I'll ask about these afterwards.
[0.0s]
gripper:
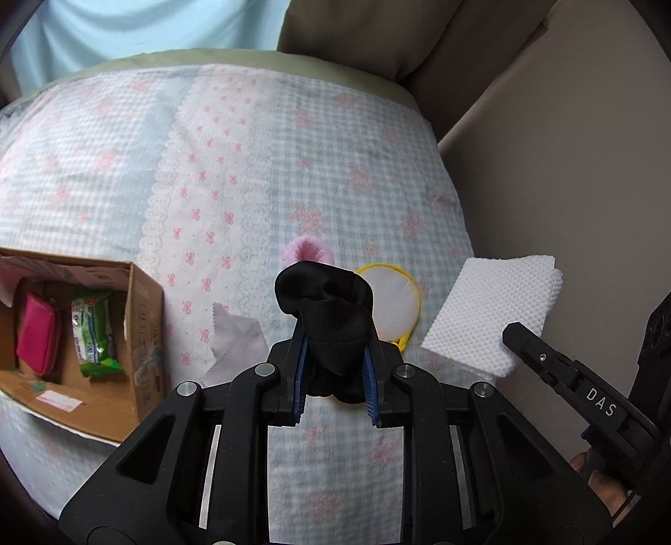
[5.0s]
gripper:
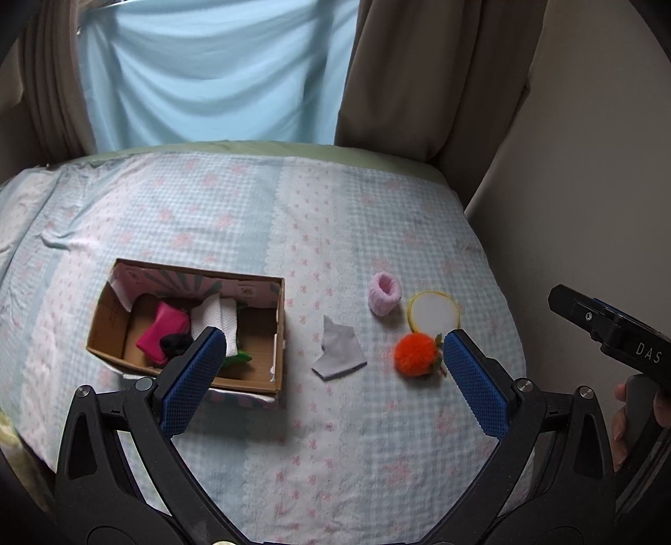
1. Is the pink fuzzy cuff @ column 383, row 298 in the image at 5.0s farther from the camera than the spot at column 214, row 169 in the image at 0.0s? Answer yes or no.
Yes.
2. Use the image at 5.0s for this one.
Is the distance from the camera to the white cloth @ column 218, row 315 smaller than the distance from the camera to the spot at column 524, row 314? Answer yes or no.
Yes.
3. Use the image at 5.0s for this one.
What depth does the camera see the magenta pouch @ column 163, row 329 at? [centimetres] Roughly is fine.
Around 33 cm.
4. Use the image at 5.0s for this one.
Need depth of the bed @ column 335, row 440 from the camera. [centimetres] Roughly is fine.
Around 32 cm.
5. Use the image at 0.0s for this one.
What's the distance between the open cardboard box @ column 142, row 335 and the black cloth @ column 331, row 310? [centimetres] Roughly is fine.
Around 20 cm.
